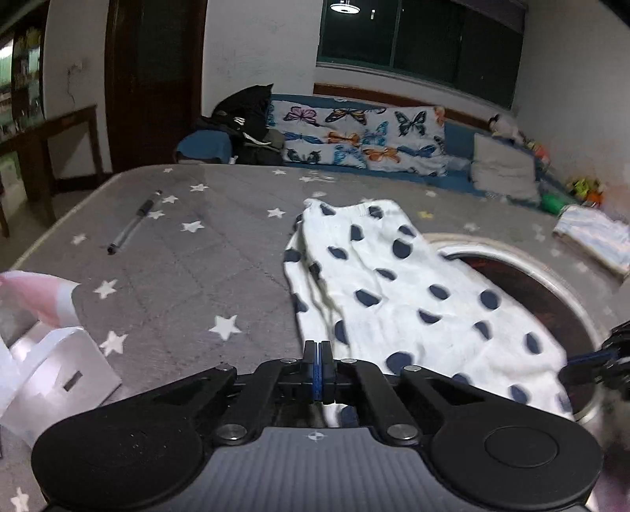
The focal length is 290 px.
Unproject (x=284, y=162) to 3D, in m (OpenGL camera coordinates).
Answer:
(-0.168, 0.590, -1.440)

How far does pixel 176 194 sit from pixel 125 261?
158mm

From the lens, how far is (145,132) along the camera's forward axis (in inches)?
70.60

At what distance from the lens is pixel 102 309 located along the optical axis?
0.192m

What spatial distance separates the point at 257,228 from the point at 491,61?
309.2 centimetres

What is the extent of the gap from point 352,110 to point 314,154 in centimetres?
40.7

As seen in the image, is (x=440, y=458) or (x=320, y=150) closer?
(x=440, y=458)

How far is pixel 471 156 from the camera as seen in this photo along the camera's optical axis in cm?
173.5

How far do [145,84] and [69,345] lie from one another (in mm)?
2387

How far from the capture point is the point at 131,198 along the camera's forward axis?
351 mm

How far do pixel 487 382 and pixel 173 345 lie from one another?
0.702 ft

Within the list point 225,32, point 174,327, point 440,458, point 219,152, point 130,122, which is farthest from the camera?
point 130,122

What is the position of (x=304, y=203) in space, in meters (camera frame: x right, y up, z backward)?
(-0.016, 0.093, -0.368)

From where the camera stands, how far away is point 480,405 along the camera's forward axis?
0.208ft

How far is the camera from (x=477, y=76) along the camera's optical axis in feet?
6.569

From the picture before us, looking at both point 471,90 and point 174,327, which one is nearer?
point 174,327

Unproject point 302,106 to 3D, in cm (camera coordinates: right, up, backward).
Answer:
(-9.1, 101.3, -154.2)

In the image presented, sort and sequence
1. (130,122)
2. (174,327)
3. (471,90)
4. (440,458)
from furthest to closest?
(471,90), (130,122), (174,327), (440,458)

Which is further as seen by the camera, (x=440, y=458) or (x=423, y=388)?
(x=423, y=388)

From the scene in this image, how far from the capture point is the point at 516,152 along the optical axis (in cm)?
163.2

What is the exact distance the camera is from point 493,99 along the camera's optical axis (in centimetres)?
212.2

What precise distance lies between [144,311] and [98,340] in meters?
0.045

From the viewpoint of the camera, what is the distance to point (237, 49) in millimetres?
1429
